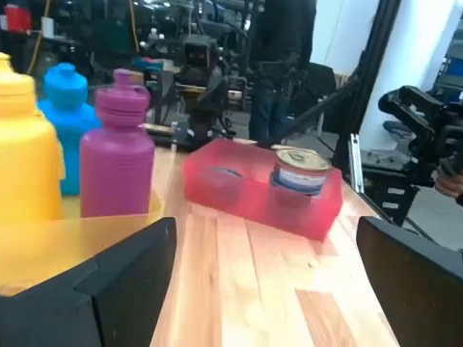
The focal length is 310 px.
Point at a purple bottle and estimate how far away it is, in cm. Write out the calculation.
Pixel: (117, 146)
Endpoints: (117, 69), (117, 214)
Size in pixels = 214 - 69 = 145 px
Physical size ≈ 14.2 cm
Depth = focal length · physical size / size in pixels = 310 · 14.2 / 145 = 30.4 cm
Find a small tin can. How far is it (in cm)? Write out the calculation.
Pixel: (301, 169)
Endpoints: (277, 163), (326, 177)
Size in pixels = √((326 - 277)² + (177 - 163)²) = 51 px
Physical size ≈ 7.5 cm
Depth = focal length · physical size / size in pixels = 310 · 7.5 / 51 = 45.6 cm
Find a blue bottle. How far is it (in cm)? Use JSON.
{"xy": [69, 114], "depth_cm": 39.3}
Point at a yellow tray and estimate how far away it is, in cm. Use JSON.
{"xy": [9, 255], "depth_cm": 27.7}
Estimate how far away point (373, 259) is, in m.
0.096
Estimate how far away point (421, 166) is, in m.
0.835
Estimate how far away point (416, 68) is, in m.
3.993
